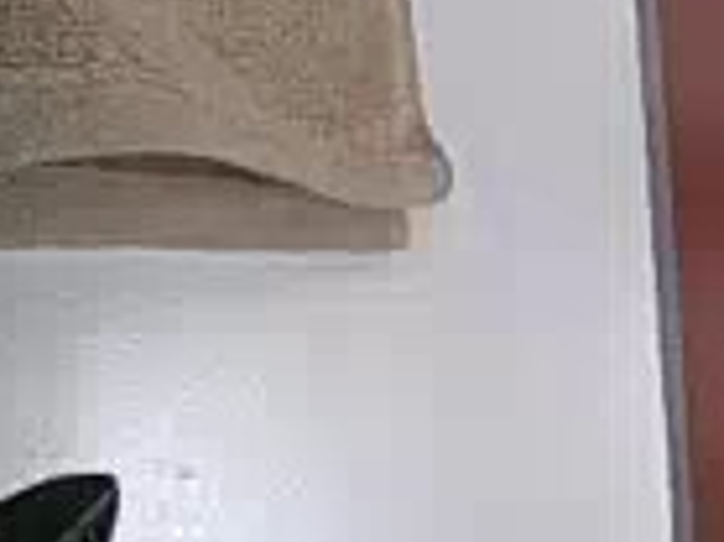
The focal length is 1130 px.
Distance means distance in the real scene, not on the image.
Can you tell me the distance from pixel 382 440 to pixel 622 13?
0.664ft

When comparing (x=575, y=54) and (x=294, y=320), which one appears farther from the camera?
(x=575, y=54)

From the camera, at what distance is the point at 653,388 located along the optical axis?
1.356 ft

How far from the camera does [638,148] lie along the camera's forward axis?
0.417m

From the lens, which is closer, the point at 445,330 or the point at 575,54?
the point at 445,330

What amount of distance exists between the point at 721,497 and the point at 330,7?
210.9 centimetres

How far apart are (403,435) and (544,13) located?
155mm

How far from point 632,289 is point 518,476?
95mm

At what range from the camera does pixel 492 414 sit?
343 millimetres

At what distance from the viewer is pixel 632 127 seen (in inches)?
16.38

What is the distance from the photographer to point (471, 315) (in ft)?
1.113

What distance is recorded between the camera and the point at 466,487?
333 millimetres

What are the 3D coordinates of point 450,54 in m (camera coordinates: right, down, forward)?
(0.027, -0.066, 0.340)

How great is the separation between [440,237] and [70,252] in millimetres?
118

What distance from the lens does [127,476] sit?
25.3 cm

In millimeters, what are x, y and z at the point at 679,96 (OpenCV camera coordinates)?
(632, -347, 2172)

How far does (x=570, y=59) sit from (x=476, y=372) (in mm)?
122

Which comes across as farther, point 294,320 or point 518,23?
point 518,23

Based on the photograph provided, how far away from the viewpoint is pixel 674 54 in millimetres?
2157

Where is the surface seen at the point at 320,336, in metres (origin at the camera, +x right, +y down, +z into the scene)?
(-0.009, 0.016, 0.295)

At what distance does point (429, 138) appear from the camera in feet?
1.042
